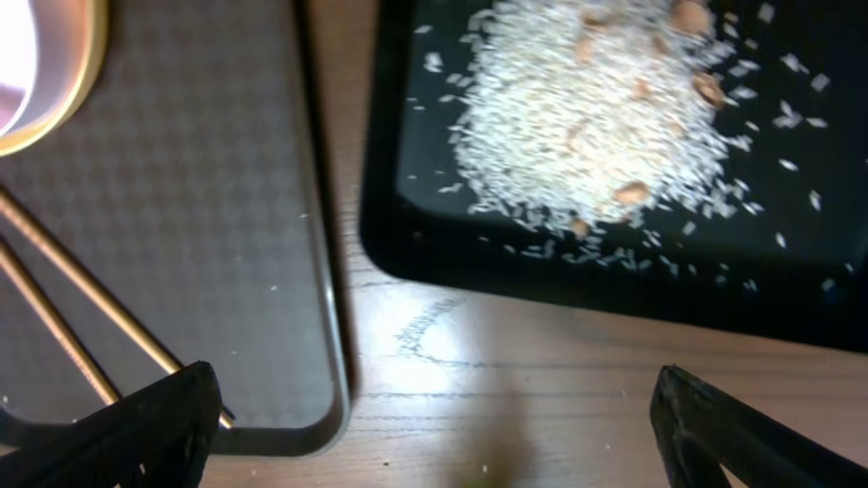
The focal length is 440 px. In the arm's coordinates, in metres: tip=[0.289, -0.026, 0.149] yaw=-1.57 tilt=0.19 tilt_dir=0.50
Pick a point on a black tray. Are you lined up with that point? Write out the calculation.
Black tray: pixel (431, 244)
Where the gripper would land: (457, 229)
Offset right in the picture: about -0.014 m
Offset up in the picture: about -0.009 m
Picture right, in the arm's axes = (cos(yaw), sin(yaw)) = (cos(-1.57), sin(-1.57)) = (0.001, -1.000)
Picture up, in the arm's axes = (-sin(yaw), cos(yaw)) = (1.000, 0.001)
Move = offset right * picture right + offset up * picture up = -0.014 * (0.001, -1.000) + (-0.009) * (1.000, 0.001) = (-0.009, 0.014) m
Target = tip + move = (0.289, -0.026) + (-0.009, 0.014) = (0.280, -0.012) m
Length of the move = sqrt((-0.009)^2 + 0.014^2) = 0.017 m
Lined up (within 0.02 m)? 0.017 < 0.02, so yes
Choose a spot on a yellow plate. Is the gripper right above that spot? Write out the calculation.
Yellow plate: pixel (88, 21)
Where the gripper would land: (457, 229)
Offset right in the picture: about -0.184 m
Offset up in the picture: about 0.108 m
Picture right, in the arm's axes = (cos(yaw), sin(yaw)) = (cos(-1.57), sin(-1.57)) = (0.001, -1.000)
Picture up, in the arm's axes = (-sin(yaw), cos(yaw)) = (1.000, 0.001)
Move = offset right * picture right + offset up * picture up = -0.184 * (0.001, -1.000) + 0.108 * (1.000, 0.001) = (0.108, 0.184) m
Target = tip + move = (0.289, -0.026) + (0.108, 0.184) = (0.397, 0.158) m
Length of the move = sqrt(0.108^2 + 0.184^2) = 0.213 m
Lined up (within 0.02 m)? 0.213 >= 0.02, so no
